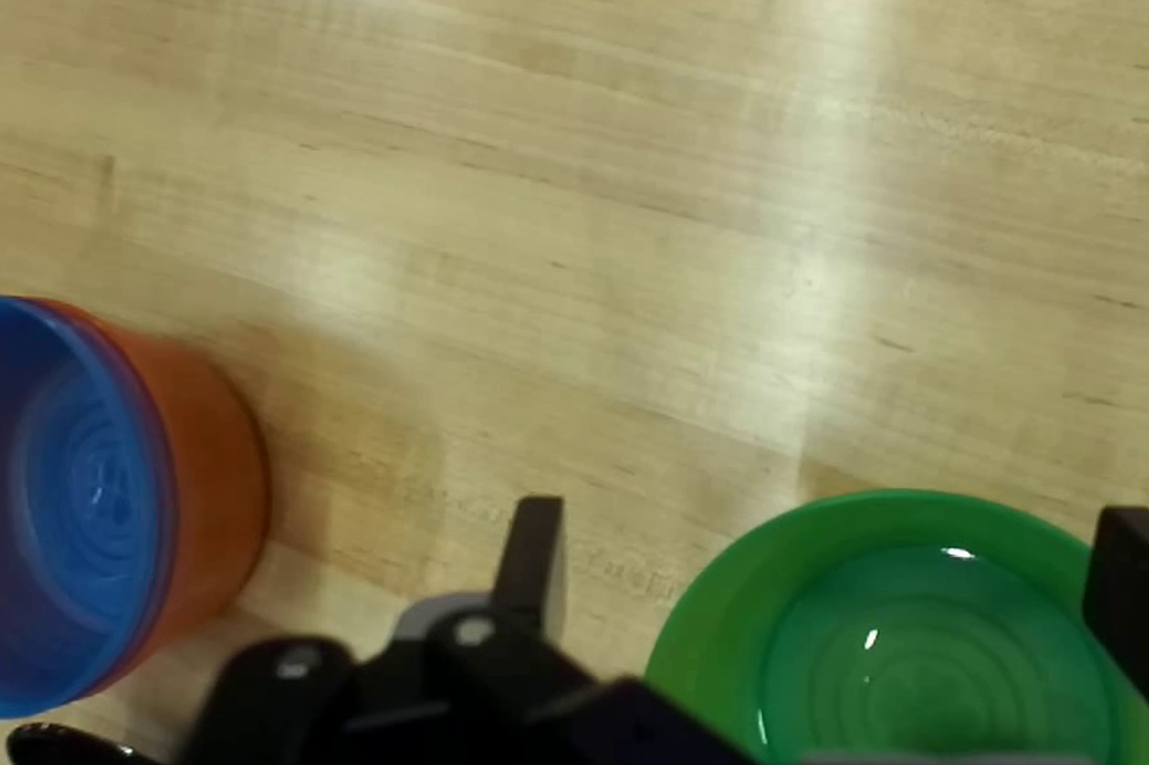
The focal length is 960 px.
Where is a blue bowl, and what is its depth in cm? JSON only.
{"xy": [15, 502], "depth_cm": 31.8}
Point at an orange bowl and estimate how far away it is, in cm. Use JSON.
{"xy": [210, 502], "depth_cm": 27.3}
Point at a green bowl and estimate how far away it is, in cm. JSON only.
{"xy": [878, 522], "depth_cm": 21.4}
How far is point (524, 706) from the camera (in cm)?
9.6
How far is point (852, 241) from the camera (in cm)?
24.3
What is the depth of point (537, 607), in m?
0.12
